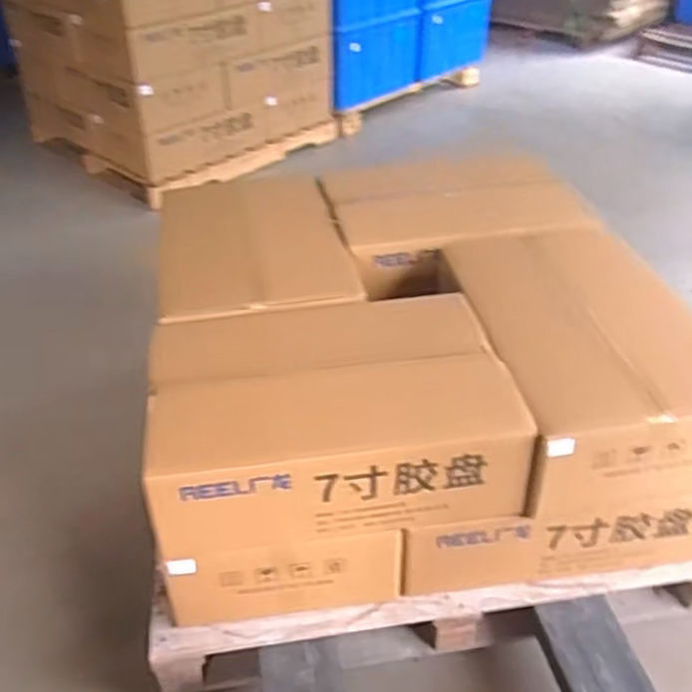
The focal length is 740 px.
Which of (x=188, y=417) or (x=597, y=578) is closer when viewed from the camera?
(x=188, y=417)

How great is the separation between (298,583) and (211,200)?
900mm

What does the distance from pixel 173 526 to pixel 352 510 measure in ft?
0.930

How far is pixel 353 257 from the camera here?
5.240 ft

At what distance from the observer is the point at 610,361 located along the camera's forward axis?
1.284 m

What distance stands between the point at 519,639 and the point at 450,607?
0.146 m

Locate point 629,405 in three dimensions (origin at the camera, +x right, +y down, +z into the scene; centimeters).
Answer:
(47.2, 9.9, 123.1)

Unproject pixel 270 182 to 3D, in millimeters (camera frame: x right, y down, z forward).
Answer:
(-188, -407, 1844)

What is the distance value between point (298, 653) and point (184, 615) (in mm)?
209

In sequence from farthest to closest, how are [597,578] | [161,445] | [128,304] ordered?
[128,304], [597,578], [161,445]

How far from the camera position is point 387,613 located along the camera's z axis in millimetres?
1335

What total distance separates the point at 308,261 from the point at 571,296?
542 mm

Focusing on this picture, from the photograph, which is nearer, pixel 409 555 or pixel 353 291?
pixel 409 555

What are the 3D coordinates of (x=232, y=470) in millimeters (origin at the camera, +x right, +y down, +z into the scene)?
(-172, 189, 1125)

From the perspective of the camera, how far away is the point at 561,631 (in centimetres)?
133.1

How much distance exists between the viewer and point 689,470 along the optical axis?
1258 millimetres

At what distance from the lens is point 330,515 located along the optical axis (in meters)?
1.195

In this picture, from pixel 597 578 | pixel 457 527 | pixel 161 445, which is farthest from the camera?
pixel 597 578

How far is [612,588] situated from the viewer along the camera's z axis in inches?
56.22

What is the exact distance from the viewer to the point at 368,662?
52.95 inches

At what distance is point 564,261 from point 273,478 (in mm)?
857

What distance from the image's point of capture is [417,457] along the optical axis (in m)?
1.163

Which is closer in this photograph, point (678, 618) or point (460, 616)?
point (460, 616)
